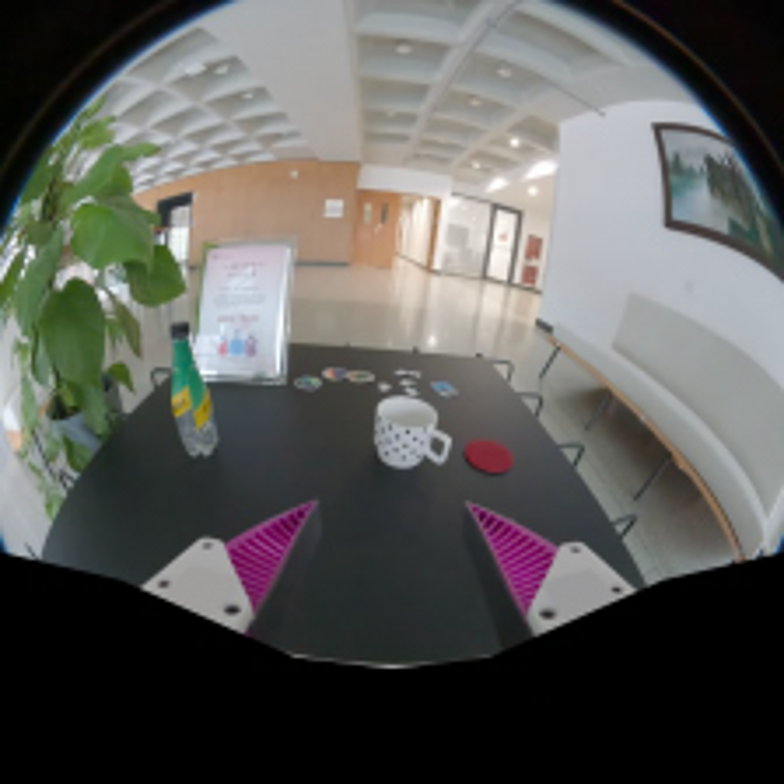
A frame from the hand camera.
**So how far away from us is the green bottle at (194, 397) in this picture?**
36.2 cm.

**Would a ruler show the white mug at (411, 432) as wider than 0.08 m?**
Yes.

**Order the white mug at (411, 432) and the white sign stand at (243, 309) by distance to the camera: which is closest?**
The white mug.

